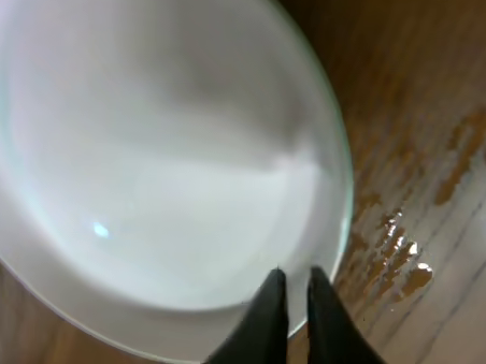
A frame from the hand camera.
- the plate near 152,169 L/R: left
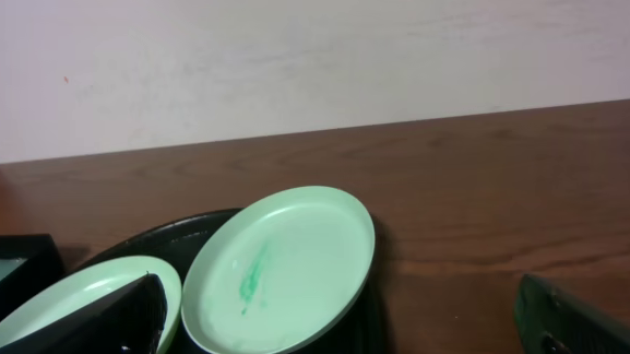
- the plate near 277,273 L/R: left
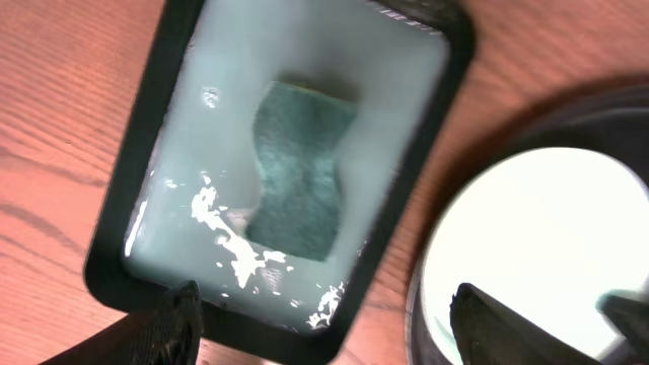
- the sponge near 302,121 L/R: left
